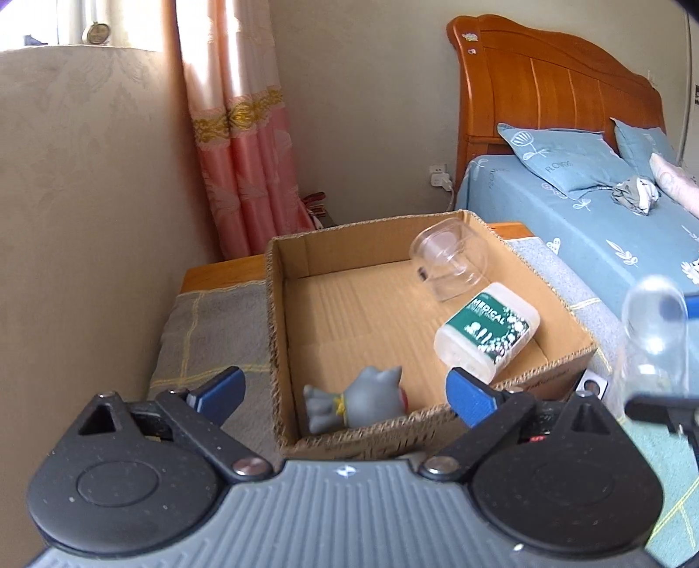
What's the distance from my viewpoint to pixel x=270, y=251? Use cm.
32.9cm.
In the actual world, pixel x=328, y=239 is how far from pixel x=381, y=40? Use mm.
1088mm.
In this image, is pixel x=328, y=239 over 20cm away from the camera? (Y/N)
Y.
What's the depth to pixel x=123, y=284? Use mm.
294mm.
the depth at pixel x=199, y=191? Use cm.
61.1cm.
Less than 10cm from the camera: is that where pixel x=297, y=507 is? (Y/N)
Y.
